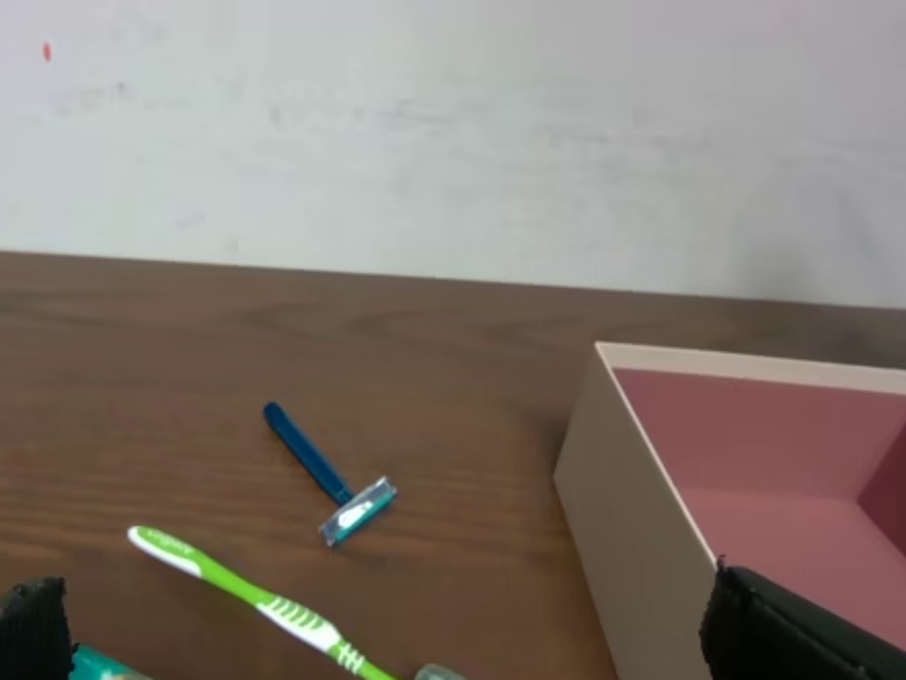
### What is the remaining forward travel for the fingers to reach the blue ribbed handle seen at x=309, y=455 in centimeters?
Around 24.4 cm forward.

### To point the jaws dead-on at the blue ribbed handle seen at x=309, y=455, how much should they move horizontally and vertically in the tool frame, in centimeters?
Shift 3.7 cm to the left and 13.4 cm down.

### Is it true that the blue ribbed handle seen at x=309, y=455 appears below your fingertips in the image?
No.

